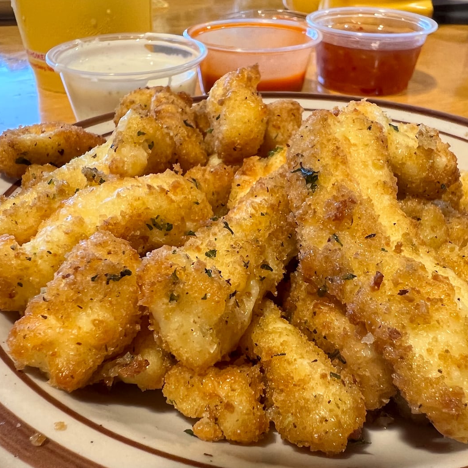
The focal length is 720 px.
Is distance camera to the red chili sauce cup near <367, 49> smaller than 18cm? no
Which of the orange sauce cup near <257, 48> and the surface at <68, 289> is at the front, depth-wise? surface at <68, 289>
Say whether the white ranch dressing cup near <123, 67> sits closer to the lens than the surface at <344, 208> does. no
what depth is the surface at <347, 256> at
[centimeters] 18.7
Say the depth of the surface at <267, 29>. [centimeters] 36.6
